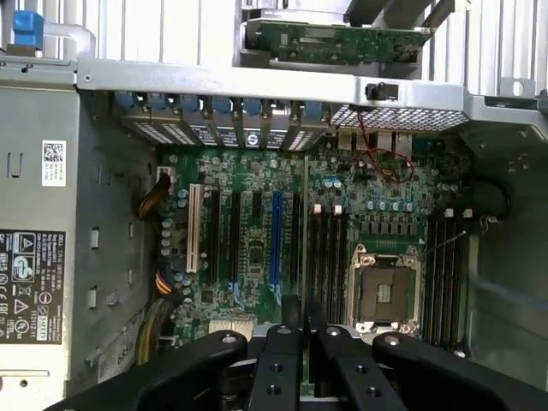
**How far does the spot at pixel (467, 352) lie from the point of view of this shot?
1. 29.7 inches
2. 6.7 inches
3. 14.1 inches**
3. 14.1 inches

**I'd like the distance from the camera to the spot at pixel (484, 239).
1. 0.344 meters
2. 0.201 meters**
1. 0.344 meters

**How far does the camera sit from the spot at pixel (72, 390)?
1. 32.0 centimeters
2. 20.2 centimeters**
2. 20.2 centimeters

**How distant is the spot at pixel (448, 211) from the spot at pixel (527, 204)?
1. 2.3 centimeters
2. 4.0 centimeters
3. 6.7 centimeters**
3. 6.7 centimeters

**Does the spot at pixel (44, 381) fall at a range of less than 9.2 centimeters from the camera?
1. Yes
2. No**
2. No

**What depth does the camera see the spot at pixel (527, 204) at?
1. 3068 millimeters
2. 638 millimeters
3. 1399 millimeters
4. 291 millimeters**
4. 291 millimeters

